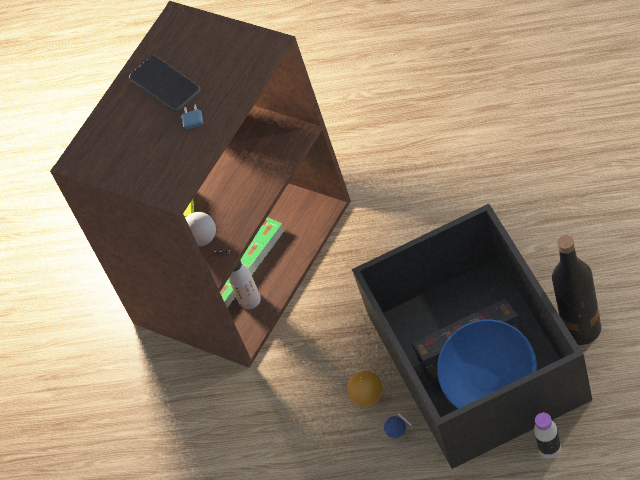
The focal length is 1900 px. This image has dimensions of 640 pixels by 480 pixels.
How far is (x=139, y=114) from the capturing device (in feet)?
11.70

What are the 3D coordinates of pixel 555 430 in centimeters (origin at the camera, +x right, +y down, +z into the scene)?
(43.6, 35.3, 352.0)

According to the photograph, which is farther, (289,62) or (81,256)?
(81,256)

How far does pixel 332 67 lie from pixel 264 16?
24.2cm

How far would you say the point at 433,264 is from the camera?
3.79 m

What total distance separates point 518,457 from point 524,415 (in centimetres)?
8.5

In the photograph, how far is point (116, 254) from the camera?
3701 millimetres

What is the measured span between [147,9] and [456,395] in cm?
136.1

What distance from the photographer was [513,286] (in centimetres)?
381.1

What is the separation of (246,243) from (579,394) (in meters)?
0.70

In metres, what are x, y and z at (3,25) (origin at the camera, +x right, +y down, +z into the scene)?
(-0.756, -0.512, 4.543)

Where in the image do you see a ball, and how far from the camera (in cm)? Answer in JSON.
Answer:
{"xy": [394, 427], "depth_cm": 364.2}

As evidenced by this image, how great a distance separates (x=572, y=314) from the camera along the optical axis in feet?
11.87

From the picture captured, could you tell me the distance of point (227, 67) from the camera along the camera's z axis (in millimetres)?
3586

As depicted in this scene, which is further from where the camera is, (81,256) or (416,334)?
(81,256)

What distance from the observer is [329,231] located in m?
3.98

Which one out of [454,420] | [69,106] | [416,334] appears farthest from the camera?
[69,106]

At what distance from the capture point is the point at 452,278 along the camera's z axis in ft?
12.63
